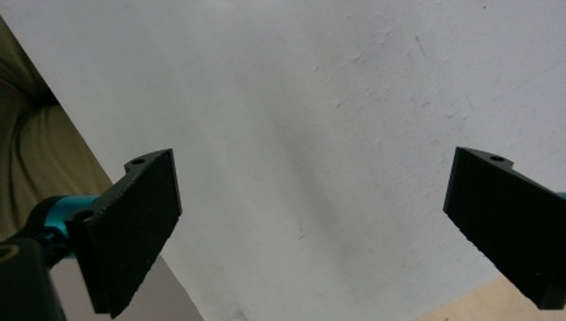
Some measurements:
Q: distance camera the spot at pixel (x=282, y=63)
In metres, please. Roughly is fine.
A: 0.20 m.
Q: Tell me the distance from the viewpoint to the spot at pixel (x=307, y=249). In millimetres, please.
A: About 216 mm from the camera.
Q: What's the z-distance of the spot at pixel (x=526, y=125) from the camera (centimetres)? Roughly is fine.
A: Maybe 20 cm.
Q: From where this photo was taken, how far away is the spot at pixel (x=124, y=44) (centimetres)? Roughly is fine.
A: I'd estimate 20 cm.
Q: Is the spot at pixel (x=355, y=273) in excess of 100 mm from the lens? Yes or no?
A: Yes.
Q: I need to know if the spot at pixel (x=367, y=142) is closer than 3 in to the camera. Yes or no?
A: No.
